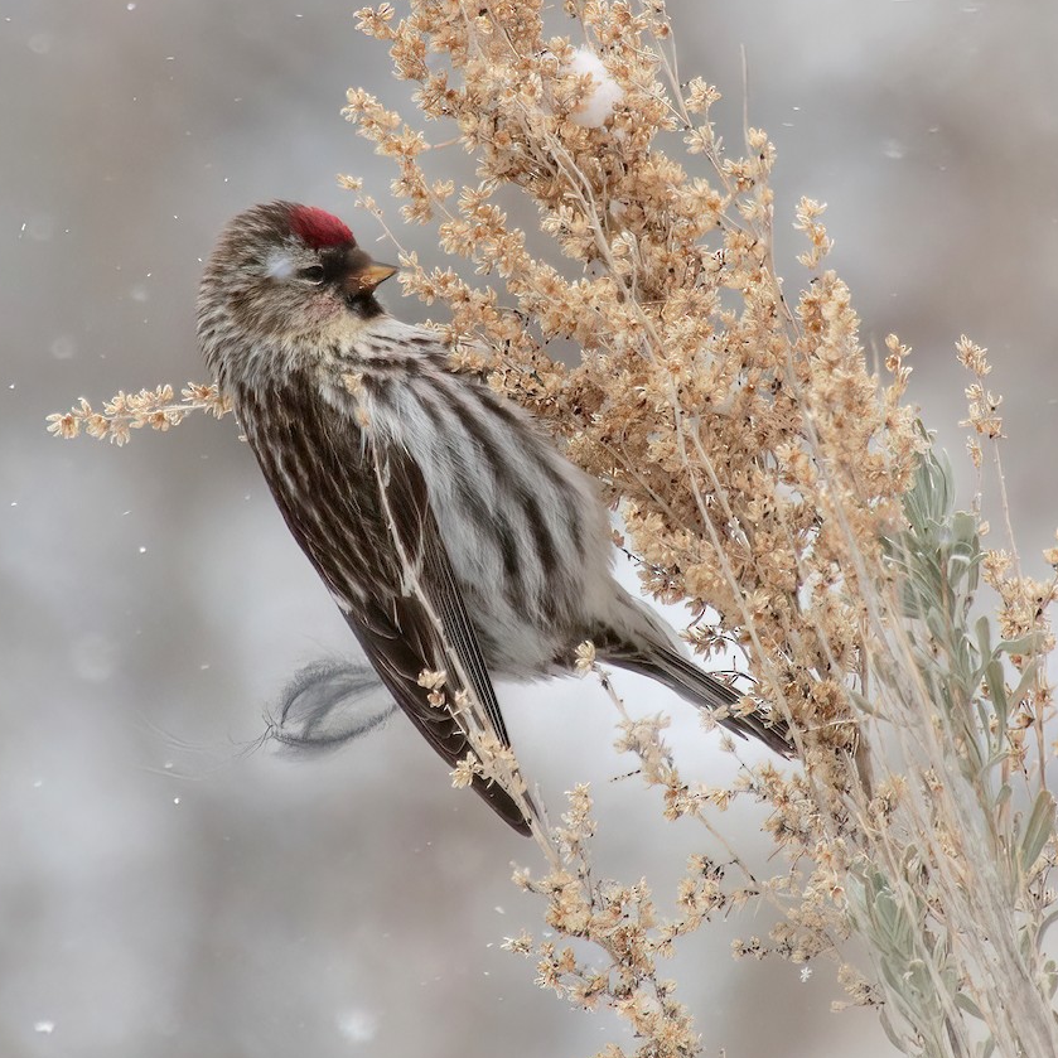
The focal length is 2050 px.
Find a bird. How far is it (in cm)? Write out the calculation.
Pixel: (419, 496)
Endpoints: (218, 236), (782, 754)
Apparent span = √((782 − 218)² + (754 − 236)²) = 766 px
True span ≈ 13.4 cm
Depth = focal length × true span / apparent span = 2050 × 13.4 / 766 = 35.9 cm
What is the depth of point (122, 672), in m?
0.460
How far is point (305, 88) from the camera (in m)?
0.468
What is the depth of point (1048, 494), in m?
0.481
